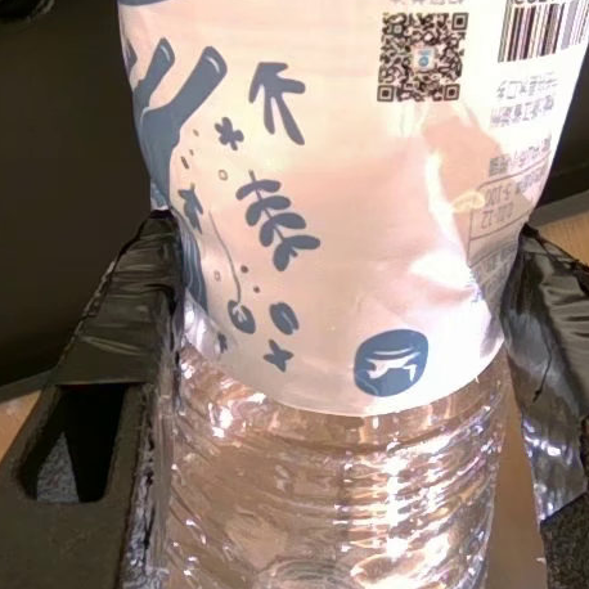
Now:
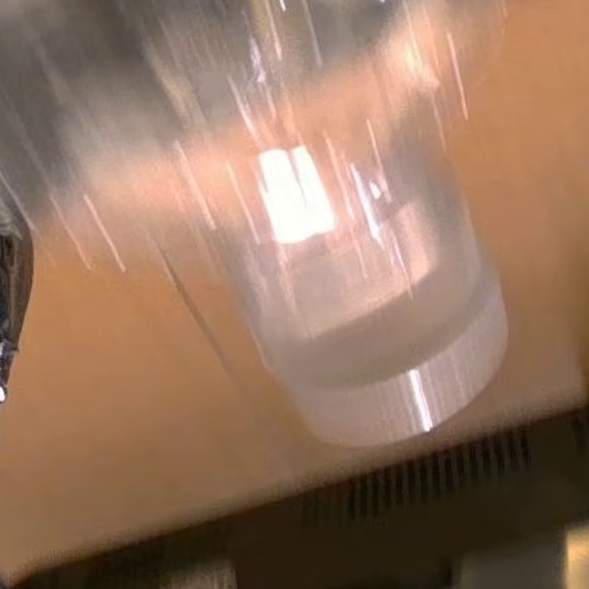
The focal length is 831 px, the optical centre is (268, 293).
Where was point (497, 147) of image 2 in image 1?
out of view
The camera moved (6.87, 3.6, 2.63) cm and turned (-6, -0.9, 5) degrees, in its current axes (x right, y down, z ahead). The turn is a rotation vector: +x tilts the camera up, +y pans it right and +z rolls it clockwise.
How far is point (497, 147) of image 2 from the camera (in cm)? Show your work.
Match in image 1: out of view, so can't triangulate
Depth: about 42.5 cm
